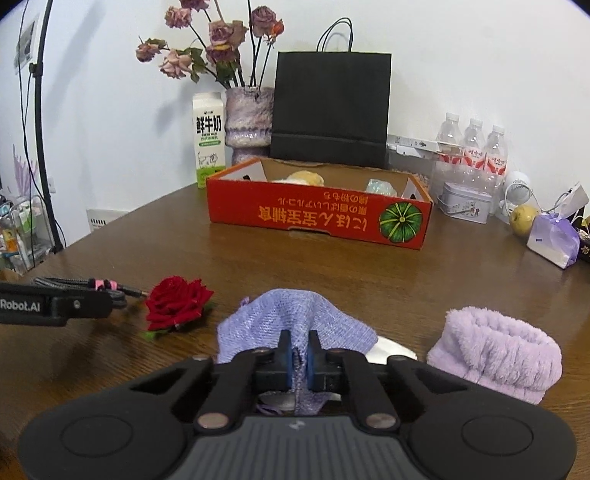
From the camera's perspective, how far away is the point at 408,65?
0.558 m

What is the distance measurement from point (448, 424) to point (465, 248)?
41.8 centimetres

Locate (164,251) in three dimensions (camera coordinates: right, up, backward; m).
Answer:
(-0.173, -0.013, -0.349)

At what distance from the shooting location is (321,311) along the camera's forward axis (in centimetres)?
15.9

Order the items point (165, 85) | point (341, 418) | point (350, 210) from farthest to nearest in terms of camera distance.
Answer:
point (165, 85), point (350, 210), point (341, 418)

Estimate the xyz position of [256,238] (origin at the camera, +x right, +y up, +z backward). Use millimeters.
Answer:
(-52, 3, -393)

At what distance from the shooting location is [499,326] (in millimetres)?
156

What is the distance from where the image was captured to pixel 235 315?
19.4cm

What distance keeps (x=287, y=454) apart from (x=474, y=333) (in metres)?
0.160

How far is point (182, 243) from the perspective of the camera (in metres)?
0.376

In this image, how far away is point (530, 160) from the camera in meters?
0.530

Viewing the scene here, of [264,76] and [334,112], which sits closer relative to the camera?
[334,112]

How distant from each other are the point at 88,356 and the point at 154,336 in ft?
0.212

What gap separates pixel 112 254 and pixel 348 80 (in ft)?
1.763

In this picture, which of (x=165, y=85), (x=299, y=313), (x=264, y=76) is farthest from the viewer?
(x=165, y=85)

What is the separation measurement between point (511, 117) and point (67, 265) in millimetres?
947

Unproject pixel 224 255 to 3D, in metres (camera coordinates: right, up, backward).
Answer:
(-0.086, -0.018, -0.342)

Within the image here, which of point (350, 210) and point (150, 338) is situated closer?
point (150, 338)

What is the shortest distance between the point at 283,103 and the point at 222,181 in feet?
0.966

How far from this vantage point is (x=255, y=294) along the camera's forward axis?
0.888 feet

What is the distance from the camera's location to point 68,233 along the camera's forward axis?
121.9 cm

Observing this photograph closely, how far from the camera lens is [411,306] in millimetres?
257

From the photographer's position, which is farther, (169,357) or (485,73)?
(485,73)
